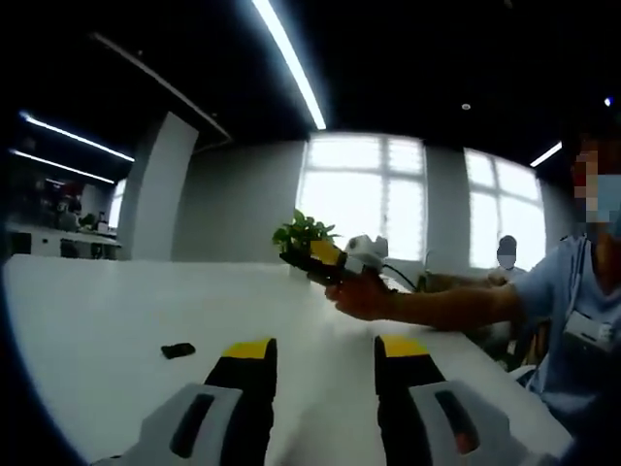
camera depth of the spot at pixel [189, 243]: 3.12 metres.
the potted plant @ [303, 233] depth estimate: 1.16 metres.
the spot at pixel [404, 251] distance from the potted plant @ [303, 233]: 1.74 metres.
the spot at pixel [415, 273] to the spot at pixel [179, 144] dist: 3.87 metres.
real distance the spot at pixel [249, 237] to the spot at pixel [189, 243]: 1.32 metres.
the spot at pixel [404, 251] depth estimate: 2.44 metres.
